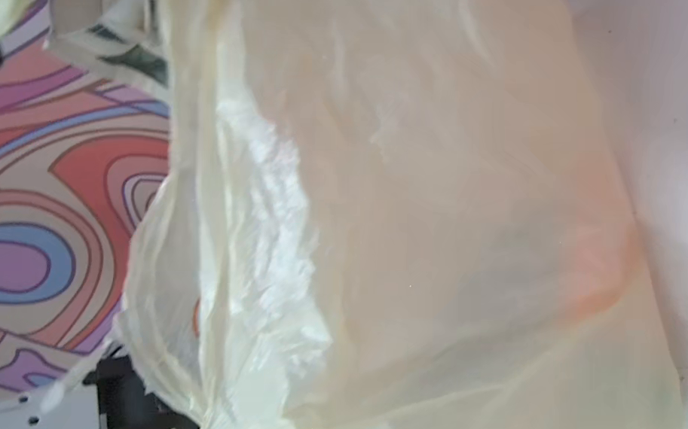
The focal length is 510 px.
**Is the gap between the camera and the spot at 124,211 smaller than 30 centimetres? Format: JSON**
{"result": false}

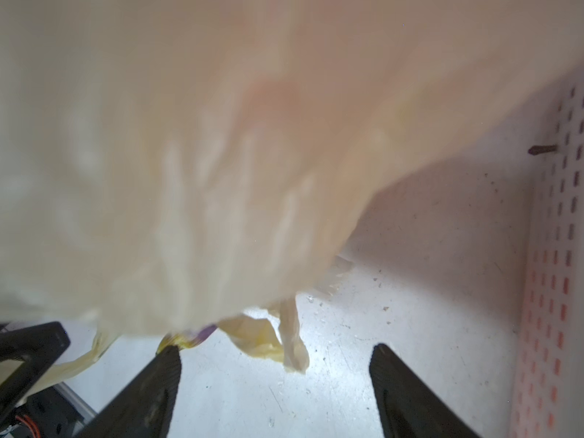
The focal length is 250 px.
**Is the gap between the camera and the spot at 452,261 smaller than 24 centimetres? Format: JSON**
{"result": true}

